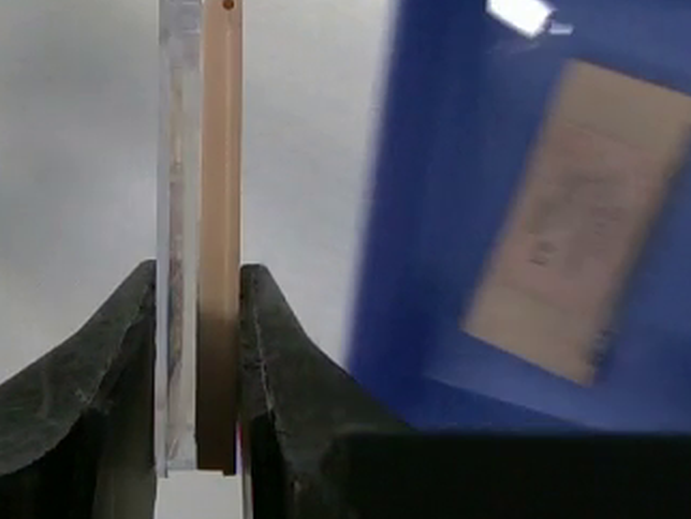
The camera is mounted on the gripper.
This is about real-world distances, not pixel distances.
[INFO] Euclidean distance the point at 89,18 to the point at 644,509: 36.6 centimetres
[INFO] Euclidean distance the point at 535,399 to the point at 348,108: 12.9 centimetres
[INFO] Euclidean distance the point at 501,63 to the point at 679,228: 8.1 centimetres
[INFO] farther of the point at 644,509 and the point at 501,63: The point at 501,63
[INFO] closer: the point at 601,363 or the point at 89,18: The point at 601,363
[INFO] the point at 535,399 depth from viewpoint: 32.5 centimetres
